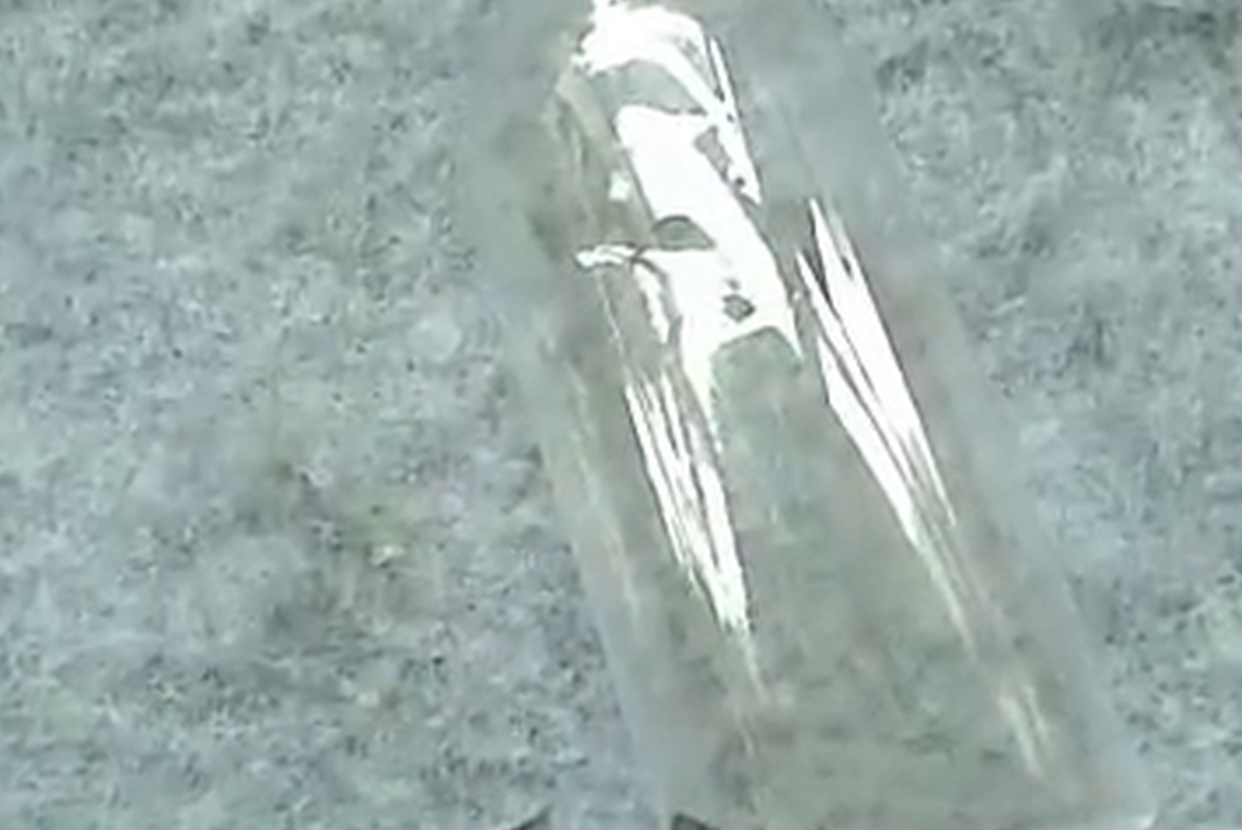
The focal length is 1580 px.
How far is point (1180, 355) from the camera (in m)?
0.172
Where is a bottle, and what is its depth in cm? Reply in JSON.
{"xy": [848, 649], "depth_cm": 16.7}
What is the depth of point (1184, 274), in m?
0.174
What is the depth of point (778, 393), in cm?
17.2
